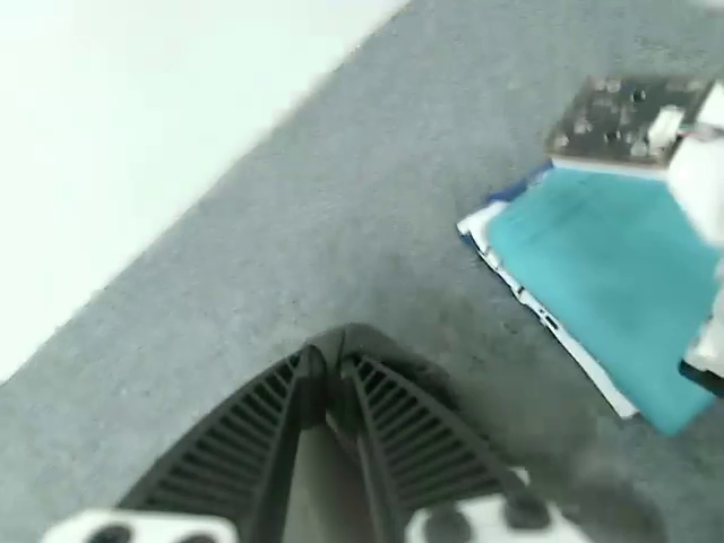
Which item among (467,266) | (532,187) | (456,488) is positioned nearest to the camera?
(456,488)

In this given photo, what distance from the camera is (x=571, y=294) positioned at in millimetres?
322

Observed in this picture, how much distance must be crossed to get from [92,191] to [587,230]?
1.250ft

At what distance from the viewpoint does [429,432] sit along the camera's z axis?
0.096 metres

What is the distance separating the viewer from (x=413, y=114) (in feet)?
1.647

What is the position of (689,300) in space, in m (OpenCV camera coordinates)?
(0.198, 0.017, 0.308)

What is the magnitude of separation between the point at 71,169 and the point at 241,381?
0.212m

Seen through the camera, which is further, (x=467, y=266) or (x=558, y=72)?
(x=558, y=72)

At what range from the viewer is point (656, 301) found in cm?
31.1

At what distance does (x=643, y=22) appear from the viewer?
1.654 feet

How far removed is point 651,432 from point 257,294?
304 millimetres

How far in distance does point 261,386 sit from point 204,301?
0.345 metres

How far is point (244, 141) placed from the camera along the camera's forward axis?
50.7cm

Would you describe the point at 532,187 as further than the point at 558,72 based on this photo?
No

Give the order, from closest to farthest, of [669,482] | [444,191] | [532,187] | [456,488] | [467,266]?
[456,488], [669,482], [532,187], [467,266], [444,191]

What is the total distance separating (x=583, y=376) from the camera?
1.152ft

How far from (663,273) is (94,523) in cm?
33.5

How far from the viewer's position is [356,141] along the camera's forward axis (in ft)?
1.635

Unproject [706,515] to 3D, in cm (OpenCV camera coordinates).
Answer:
(20.4, 14.3, 29.8)

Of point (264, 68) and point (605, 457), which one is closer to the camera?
point (605, 457)

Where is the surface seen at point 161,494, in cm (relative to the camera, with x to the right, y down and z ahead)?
(-3.2, 3.6, 8.3)

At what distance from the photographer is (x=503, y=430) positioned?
34.3 cm

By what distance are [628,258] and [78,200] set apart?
41.2 centimetres
